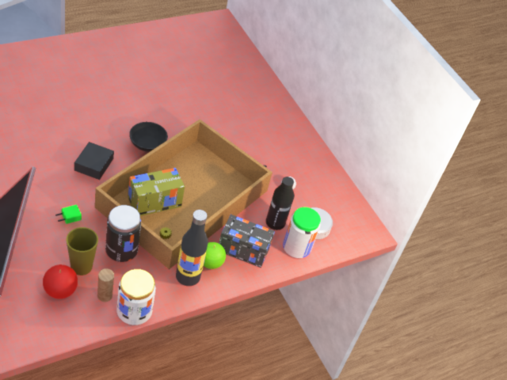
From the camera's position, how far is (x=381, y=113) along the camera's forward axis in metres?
2.058

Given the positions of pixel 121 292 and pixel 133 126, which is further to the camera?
pixel 133 126

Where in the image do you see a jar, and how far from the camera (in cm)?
(135,297), 174.9 cm

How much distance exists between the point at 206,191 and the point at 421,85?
2.047 ft

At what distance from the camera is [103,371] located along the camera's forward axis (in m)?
2.533

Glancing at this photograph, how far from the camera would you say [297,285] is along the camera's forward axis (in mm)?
2723

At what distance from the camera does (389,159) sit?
6.808 feet

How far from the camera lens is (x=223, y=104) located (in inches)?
93.39

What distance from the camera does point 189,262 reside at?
185.8 cm

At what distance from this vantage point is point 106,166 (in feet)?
6.941

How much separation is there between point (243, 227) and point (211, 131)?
0.337 m

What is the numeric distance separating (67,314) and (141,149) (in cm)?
53.2

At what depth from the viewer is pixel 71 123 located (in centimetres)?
221.7

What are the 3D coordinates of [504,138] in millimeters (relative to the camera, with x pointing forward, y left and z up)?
(3623, -1123, 229)

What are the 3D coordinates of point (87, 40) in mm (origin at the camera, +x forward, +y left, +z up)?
(2457, 504, 454)

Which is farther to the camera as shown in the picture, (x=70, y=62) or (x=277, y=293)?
(x=277, y=293)

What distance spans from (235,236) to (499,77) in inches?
94.88

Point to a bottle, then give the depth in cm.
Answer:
(280,204), 201.6 cm

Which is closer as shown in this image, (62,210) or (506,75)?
(62,210)
